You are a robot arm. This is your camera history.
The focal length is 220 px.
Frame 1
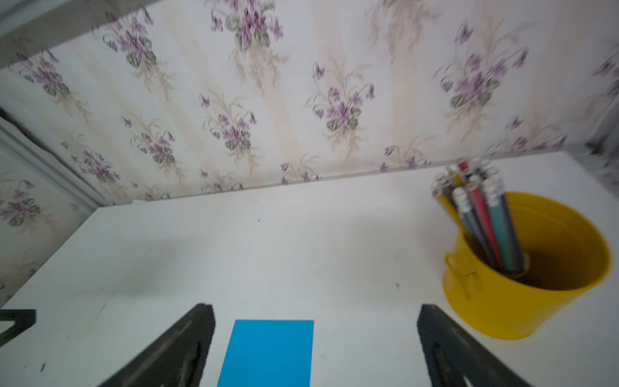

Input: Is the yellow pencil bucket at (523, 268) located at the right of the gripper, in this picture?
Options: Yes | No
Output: Yes
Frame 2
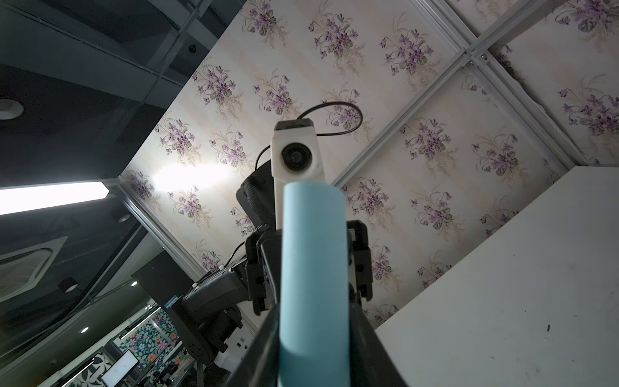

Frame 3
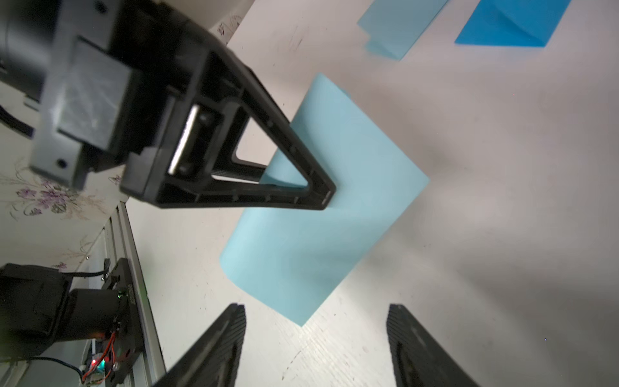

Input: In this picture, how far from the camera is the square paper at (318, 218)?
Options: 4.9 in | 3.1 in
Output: 4.9 in
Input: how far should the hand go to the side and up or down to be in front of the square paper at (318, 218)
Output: 0.1 in to the right, 0.8 in up.
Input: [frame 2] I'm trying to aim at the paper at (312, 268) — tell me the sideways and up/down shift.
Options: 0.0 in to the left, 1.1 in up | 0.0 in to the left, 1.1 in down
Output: 0.0 in to the left, 1.1 in up
